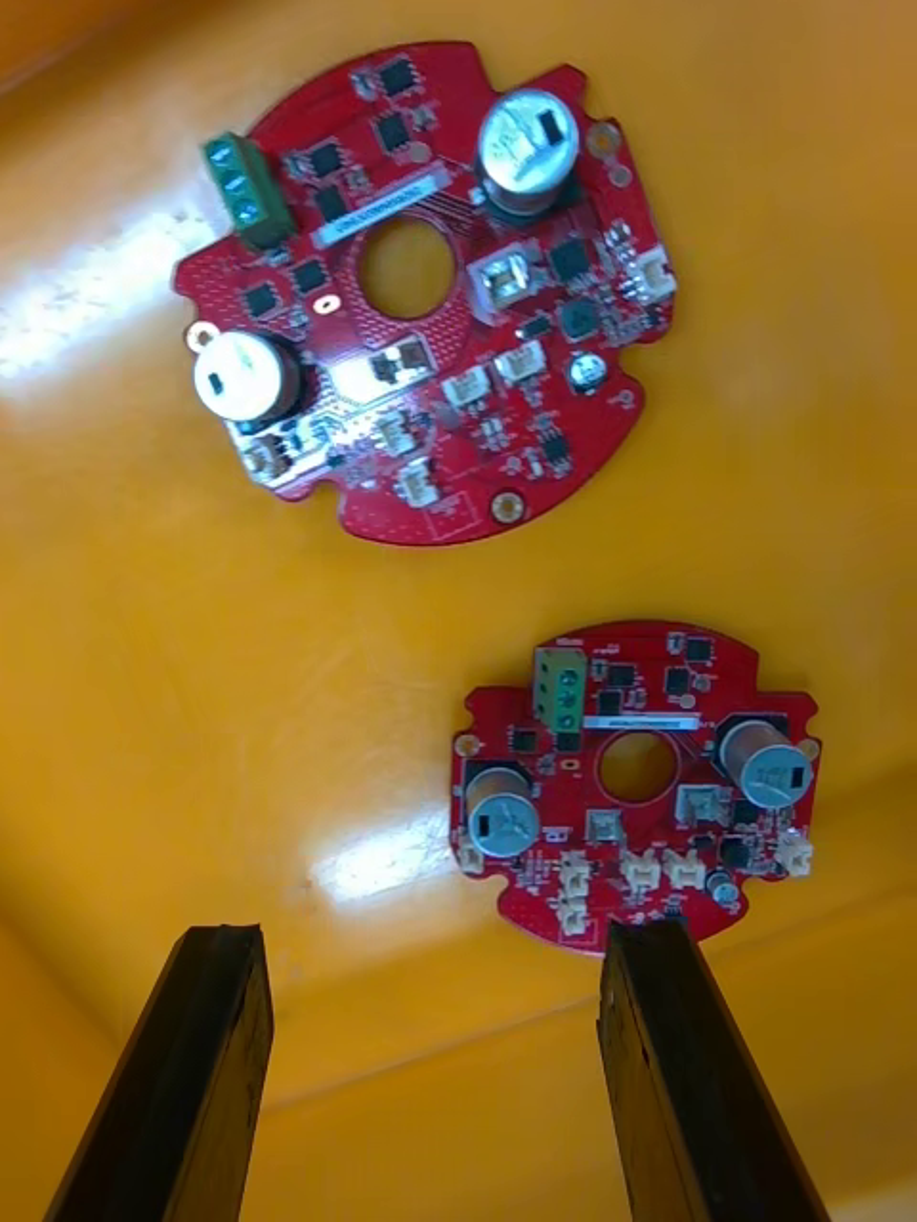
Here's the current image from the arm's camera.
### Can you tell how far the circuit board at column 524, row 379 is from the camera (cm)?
About 14.3 centimetres.

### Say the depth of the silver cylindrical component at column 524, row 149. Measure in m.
About 0.121 metres.

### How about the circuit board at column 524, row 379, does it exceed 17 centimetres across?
No.

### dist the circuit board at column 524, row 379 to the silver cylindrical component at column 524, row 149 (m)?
About 0.038 metres.

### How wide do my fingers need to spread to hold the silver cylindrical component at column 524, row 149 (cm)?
About 1.6 centimetres.

